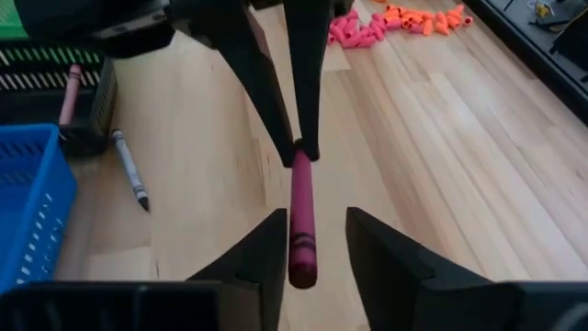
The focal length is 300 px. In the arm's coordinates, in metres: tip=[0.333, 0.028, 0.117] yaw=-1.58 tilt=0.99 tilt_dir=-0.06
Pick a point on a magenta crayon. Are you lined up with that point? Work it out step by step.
Magenta crayon: at (303, 268)
Spot straight below the gripper: (292, 297)
Gap right in the picture ≈ -0.008 m (measured parallel to the ground, though from here the point appears right of the landing spot)
Gap up in the picture ≈ -0.023 m (measured parallel to the ground, though from here the point appears above the landing spot)
Picture right, in the arm's axes = (cos(yaw), sin(yaw)) = (cos(-1.58), sin(-1.58)) = (-0.009, -1.000)
Picture up, in the arm's axes = (-sin(yaw), cos(yaw)) = (1.000, -0.009)
Move = gap right · picture right + gap up · picture up = -0.008 · (-0.009, -1.000) + (-0.023) · (1.000, -0.009) = (-0.023, 0.008) m
Target = tip + move = (0.333, 0.028) + (-0.023, 0.008) = (0.310, 0.036) m
Distance to move = √((-0.023)² + 0.008²) = 0.024 m
Lined up (within 0.02 m)? 0.024 ≥ 0.02, so no
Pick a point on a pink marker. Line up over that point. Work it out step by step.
Pink marker: at (72, 88)
Spot straight below the gripper: (292, 297)
Gap right in the picture ≈ -0.208 m
Gap up in the picture ≈ 0.168 m
Picture right, in the arm's axes = (cos(yaw), sin(yaw)) = (cos(-1.58), sin(-1.58)) = (-0.009, -1.000)
Picture up, in the arm's axes = (-sin(yaw), cos(yaw)) = (1.000, -0.009)
Move = gap right · picture right + gap up · picture up = -0.208 · (-0.009, -1.000) + 0.168 · (1.000, -0.009) = (0.170, 0.206) m
Target = tip + move = (0.333, 0.028) + (0.170, 0.206) = (0.503, 0.234) m
Distance to move = √(0.170² + 0.206²) = 0.267 m
Lined up before moving (within 0.02 m)? 0.267 ≥ 0.02, so no
